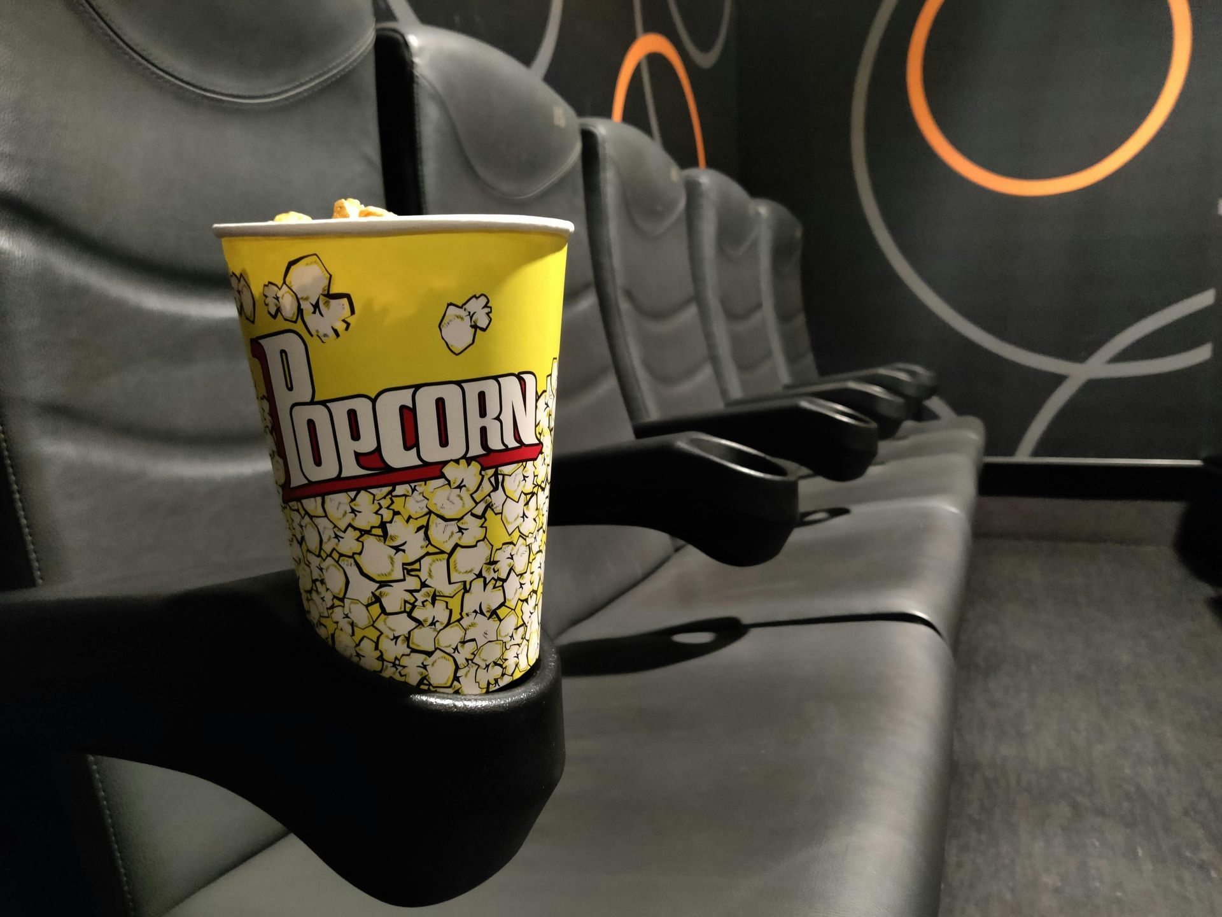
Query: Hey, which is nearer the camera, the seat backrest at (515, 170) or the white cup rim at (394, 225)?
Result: white cup rim
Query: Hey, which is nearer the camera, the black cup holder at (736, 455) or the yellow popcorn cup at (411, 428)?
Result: yellow popcorn cup
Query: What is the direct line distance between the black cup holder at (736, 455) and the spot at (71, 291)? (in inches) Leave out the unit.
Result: 17.7
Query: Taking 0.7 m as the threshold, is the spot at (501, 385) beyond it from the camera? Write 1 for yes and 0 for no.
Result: 0
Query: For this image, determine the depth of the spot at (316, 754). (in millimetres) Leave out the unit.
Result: 470
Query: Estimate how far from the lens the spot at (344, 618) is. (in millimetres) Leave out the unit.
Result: 456
